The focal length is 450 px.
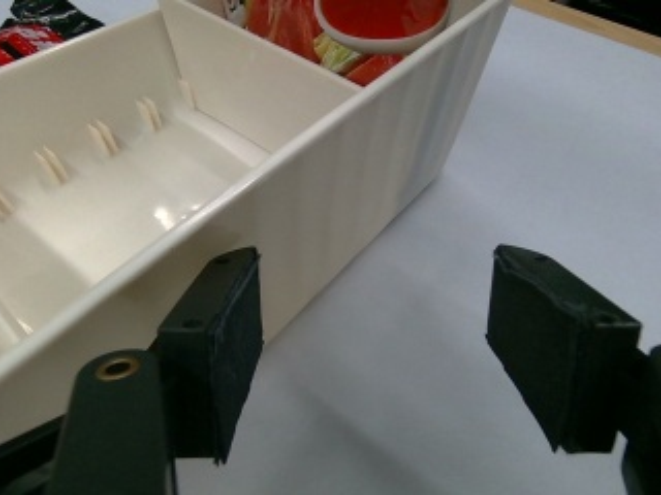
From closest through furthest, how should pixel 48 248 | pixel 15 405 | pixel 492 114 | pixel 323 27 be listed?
pixel 15 405 → pixel 323 27 → pixel 48 248 → pixel 492 114

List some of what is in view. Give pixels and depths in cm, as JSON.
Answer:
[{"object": "cream divided tray", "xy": [335, 207], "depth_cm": 12.7}]

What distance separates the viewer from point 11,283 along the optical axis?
16.9 centimetres

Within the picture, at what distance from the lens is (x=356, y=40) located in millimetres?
144

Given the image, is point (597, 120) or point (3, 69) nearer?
point (3, 69)

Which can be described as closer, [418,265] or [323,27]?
[323,27]

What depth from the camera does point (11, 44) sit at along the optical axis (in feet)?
0.77

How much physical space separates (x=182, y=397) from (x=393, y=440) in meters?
0.10

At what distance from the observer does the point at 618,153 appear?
232 mm

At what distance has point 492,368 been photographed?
0.523ft

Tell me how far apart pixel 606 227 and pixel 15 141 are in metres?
0.25

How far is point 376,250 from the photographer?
7.43 inches

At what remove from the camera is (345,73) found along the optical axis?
0.15 m

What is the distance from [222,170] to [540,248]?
14.7 cm

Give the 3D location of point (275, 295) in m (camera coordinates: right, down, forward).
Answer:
(-0.016, 0.014, 0.131)

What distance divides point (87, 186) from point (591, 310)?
20.0cm

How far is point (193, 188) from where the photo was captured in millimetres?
201

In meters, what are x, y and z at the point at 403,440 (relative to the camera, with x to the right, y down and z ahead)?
(0.024, 0.062, 0.144)
